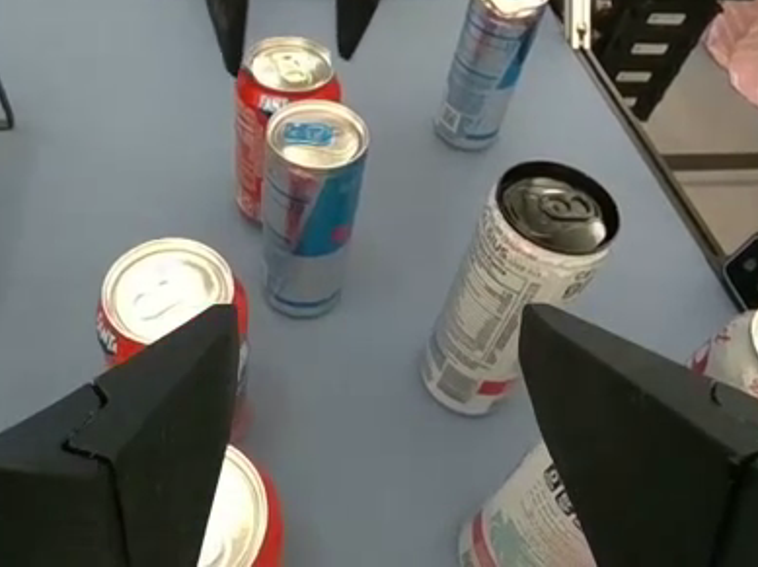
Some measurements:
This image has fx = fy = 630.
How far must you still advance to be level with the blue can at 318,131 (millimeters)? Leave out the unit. 217
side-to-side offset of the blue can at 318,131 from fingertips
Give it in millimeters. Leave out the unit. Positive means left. +13
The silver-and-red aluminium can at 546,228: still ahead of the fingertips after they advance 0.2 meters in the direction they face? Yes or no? no
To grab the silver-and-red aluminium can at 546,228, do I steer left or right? right
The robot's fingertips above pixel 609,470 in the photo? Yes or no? yes
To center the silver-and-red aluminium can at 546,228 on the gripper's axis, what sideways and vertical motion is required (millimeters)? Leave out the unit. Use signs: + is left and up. (-83, -38)
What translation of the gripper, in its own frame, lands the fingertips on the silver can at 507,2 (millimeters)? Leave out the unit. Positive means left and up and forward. (-118, +48, +369)
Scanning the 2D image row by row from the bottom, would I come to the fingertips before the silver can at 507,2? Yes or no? yes
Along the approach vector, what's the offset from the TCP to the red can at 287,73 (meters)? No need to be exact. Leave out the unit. 0.28
